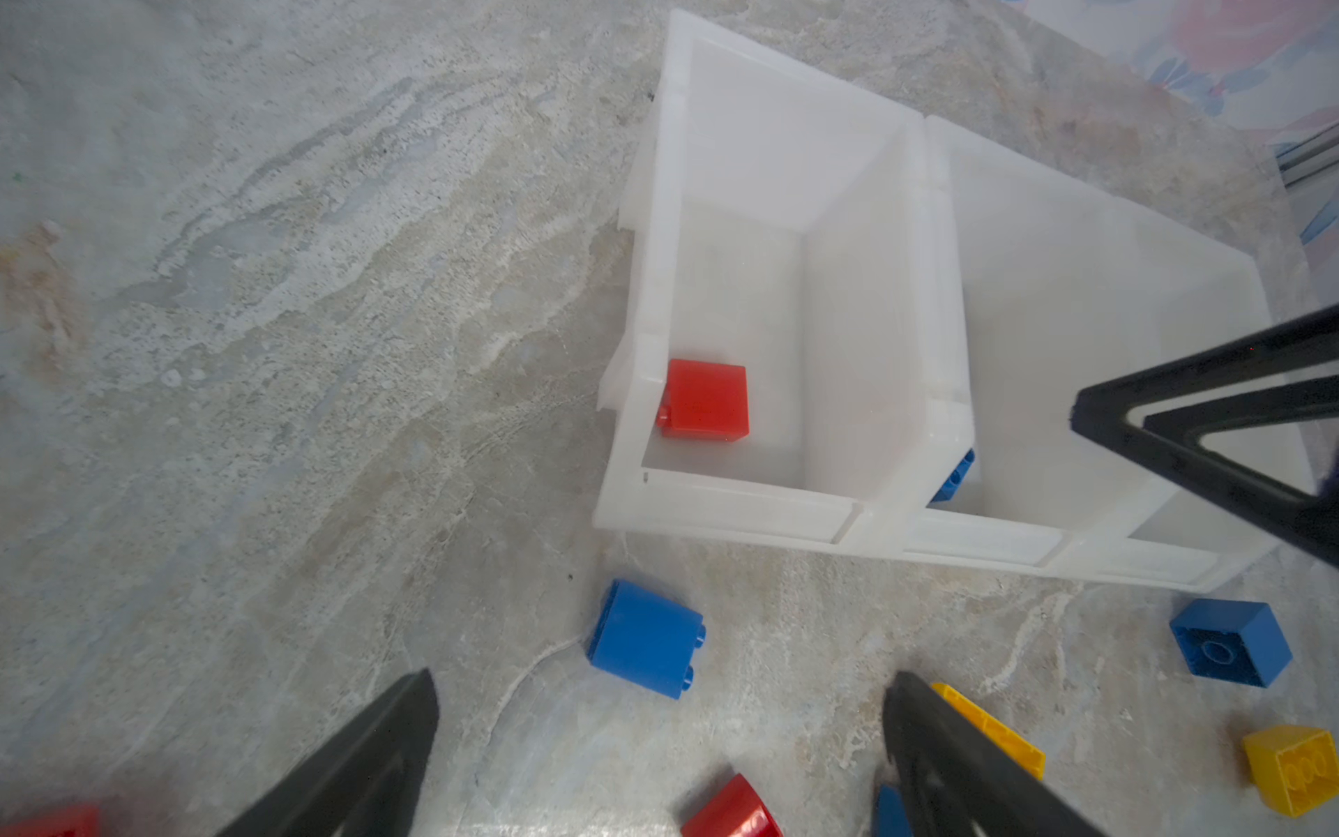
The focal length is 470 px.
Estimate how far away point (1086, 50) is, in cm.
42.7
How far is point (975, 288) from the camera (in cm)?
29.8
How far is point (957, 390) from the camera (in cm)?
17.6
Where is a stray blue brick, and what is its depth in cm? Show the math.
Location: (646, 637)
Edges: (598, 619), (692, 656)
Apparent size = √((692 − 598)² + (656 − 619)²) = 101 px
True size ≈ 4.0 cm
Depth = focal length × true size / apparent size = 470 × 4.0 / 101 = 18.6 cm
